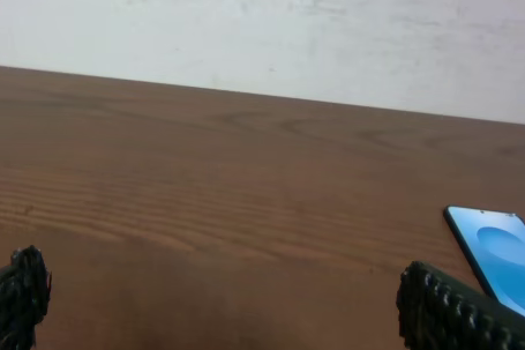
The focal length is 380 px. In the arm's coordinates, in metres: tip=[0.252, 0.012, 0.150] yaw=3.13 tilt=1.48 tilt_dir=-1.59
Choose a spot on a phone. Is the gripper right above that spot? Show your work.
Phone: at (523, 278)
Where the gripper would land: below the picture
Offset right in the picture ≈ 0.261 m
Offset up in the picture ≈ 0.144 m
Picture right, in the arm's axes = (cos(yaw), sin(yaw)) = (cos(3.13), sin(3.13)) = (-1.000, 0.012)
Picture up, in the arm's axes = (-sin(yaw), cos(yaw)) = (-0.012, -1.000)
Move = offset right * picture right + offset up * picture up = 0.261 * (-1.000, 0.012) + 0.144 * (-0.012, -1.000) = (-0.263, -0.141) m
Target = tip + move = (0.252, 0.012) + (-0.263, -0.141) = (-0.011, -0.129) m
Distance to move = sqrt((-0.263)^2 + (-0.141)^2) = 0.298 m
Lined up (within 0.02 m)? 0.298 >= 0.02, so no
